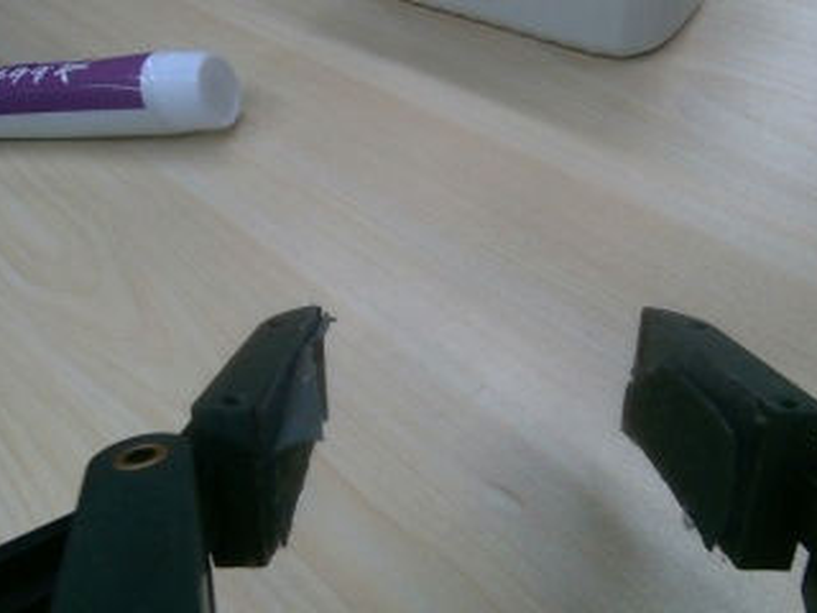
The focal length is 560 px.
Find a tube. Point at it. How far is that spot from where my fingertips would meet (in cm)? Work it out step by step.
Where the fingertips would meet: pixel (471, 338), depth ≈ 11.2 cm
Tube: pixel (164, 93), depth ≈ 20.8 cm
Forward = object depth - fingertip depth = 20.8 - 11.2 = 9.6 cm
Right of the fingertips ≈ -10.8 cm
Down from the fingertips ≈ -8.7 cm
Straight-line distance = √(forward² + right² + down²) = √(9.6² + (-10.8)² + (-8.7)²) = 16.9 cm
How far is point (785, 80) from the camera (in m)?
0.19
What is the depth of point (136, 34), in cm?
26.8
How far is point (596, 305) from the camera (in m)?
0.16
